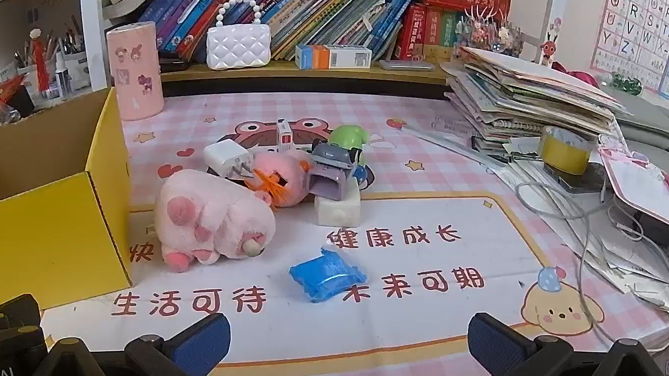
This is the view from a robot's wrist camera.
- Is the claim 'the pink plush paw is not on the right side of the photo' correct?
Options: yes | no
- yes
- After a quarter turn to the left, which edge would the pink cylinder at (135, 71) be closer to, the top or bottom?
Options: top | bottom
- bottom
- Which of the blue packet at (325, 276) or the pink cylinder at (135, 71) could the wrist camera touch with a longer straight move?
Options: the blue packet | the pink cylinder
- the pink cylinder
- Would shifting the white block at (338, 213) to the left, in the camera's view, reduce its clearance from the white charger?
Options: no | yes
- yes
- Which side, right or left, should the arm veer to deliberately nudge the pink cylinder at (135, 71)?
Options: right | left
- left
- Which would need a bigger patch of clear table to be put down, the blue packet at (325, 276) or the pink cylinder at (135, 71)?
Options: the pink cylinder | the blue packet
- the pink cylinder
